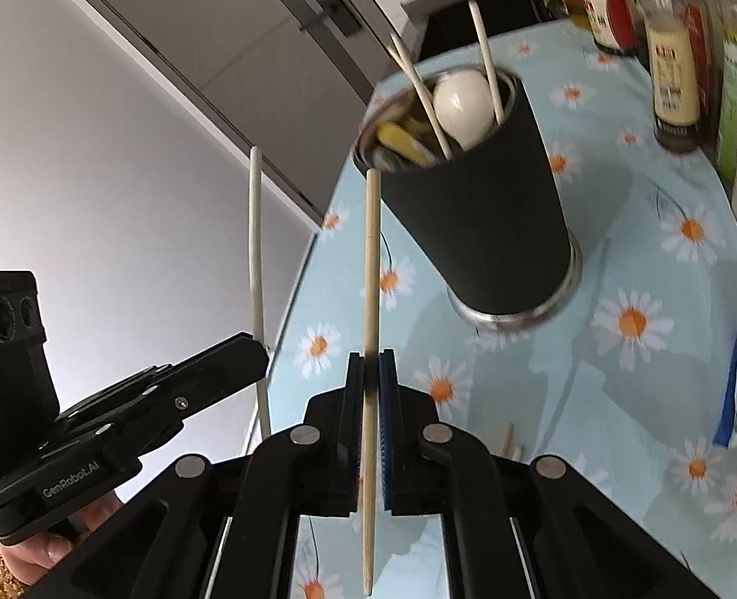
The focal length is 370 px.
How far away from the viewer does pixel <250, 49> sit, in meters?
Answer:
1.079 meters
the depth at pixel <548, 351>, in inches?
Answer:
9.5 inches
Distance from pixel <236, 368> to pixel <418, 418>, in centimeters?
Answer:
8.0 centimeters
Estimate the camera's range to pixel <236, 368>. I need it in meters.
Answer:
0.137 meters
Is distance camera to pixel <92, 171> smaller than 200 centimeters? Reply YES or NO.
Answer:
YES
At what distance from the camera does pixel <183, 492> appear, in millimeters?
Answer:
58 millimeters
